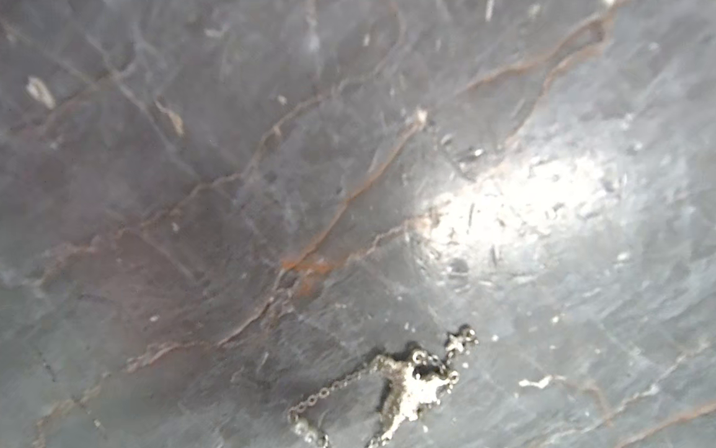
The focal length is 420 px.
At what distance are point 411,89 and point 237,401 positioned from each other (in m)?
0.078

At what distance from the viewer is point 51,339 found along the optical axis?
3.52 inches

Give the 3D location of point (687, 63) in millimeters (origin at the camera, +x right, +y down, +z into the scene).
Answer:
(62, -28, 83)

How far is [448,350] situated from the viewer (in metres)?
0.100

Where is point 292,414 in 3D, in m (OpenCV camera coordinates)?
(-0.017, 0.046, 0.102)

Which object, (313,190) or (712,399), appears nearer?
(313,190)

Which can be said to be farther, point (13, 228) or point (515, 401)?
point (515, 401)

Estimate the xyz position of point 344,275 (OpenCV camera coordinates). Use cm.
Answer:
(-0.3, 1.1, 9.1)

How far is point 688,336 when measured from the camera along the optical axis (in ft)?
0.346

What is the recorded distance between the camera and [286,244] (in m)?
0.087

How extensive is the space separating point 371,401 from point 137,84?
0.083 metres

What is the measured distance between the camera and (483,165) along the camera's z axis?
8.6cm

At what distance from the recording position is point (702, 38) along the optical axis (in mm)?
82

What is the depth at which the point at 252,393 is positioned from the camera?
0.099m

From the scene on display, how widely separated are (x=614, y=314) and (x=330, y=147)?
3.06 inches

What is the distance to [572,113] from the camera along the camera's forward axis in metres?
0.084

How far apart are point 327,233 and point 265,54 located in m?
0.033

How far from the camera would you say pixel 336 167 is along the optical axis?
0.083 m

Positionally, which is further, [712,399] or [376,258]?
[712,399]

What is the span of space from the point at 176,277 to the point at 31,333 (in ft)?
0.118
